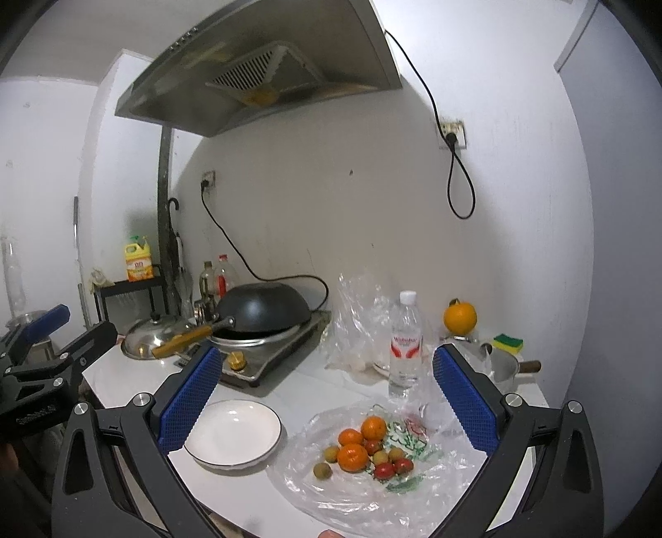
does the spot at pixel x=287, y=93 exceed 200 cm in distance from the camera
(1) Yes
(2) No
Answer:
2
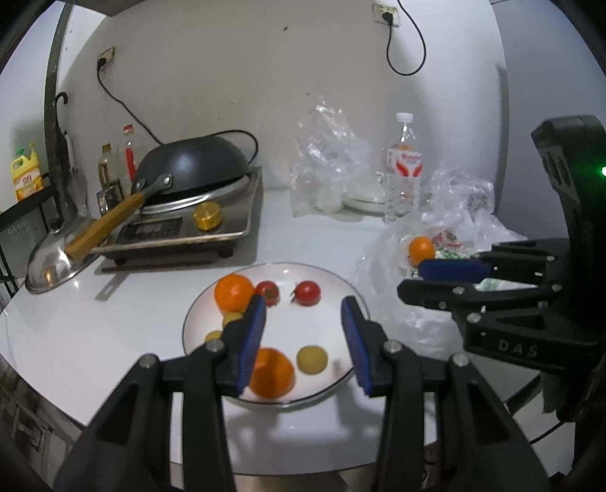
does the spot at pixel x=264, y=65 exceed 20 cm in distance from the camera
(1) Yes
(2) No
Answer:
1
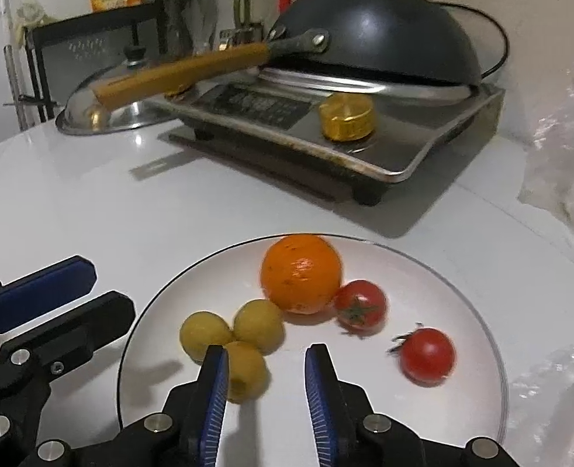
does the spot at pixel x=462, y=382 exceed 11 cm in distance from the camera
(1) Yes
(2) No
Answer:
1
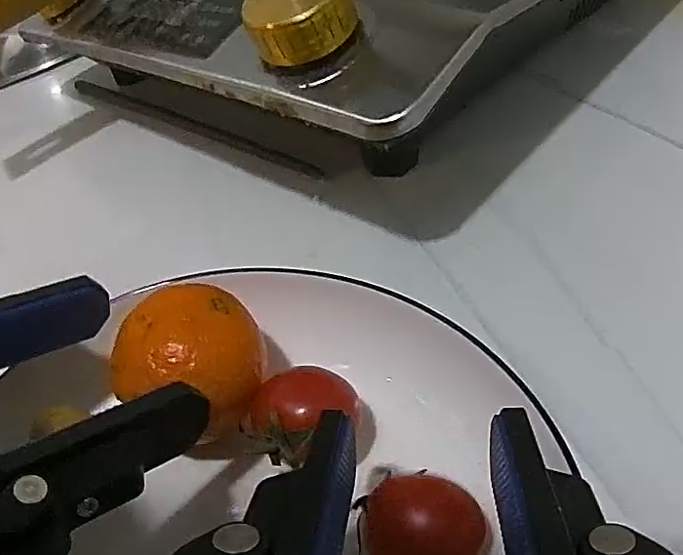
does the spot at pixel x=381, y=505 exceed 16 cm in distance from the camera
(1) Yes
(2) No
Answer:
2
